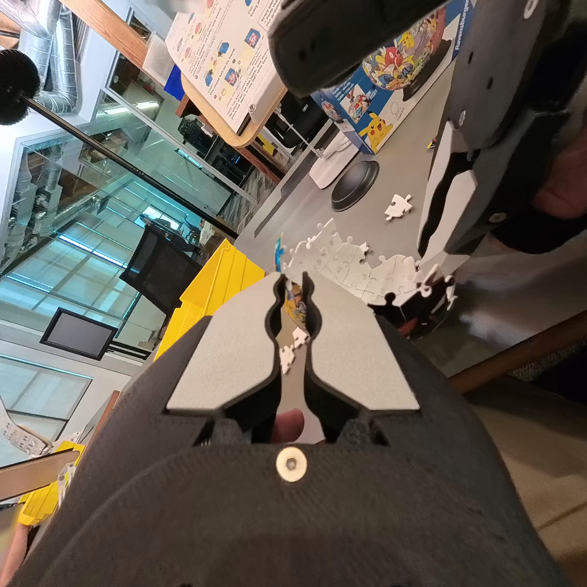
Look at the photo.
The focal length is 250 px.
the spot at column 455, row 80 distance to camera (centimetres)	12.4
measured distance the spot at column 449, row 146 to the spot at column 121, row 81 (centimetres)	593.2
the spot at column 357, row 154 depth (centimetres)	43.4
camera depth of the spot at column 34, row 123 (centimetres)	259.4
